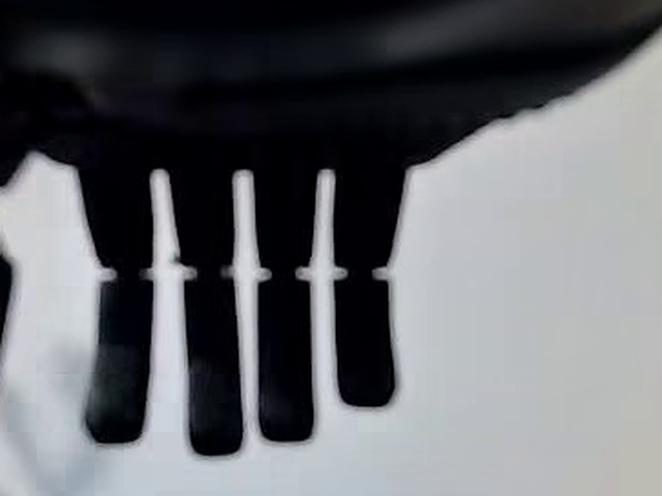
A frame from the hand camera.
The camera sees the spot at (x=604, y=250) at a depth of 37.3 centimetres.
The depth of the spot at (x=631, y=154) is 39.7 centimetres.
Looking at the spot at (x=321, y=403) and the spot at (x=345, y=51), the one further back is the spot at (x=321, y=403).
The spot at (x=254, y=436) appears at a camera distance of 41.9 centimetres.
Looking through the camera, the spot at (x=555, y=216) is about 39.8 centimetres away.
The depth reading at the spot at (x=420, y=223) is 43.6 centimetres.
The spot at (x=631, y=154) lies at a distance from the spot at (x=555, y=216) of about 6.1 centimetres.
